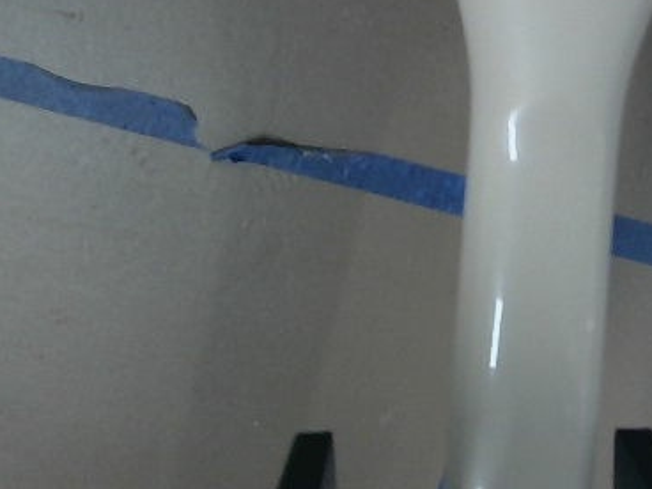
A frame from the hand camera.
Operator: 7 centimeters: is pixel (535,110) farther than that from the camera?
[A] Yes [B] No
Robot: [A] Yes
Operator: Range to pixel (206,124)?
[A] 19.1 centimeters [B] 11.2 centimeters
Robot: [A] 19.1 centimeters
Operator: How far does pixel (440,232) lie from the point of view of this shot?
[A] 19.2 centimeters [B] 10.5 centimeters
Robot: [A] 19.2 centimeters
Operator: Which is closer to where the photo was taken from, pixel (271,339) or pixel (543,342)?
[A] pixel (543,342) [B] pixel (271,339)
Robot: [A] pixel (543,342)
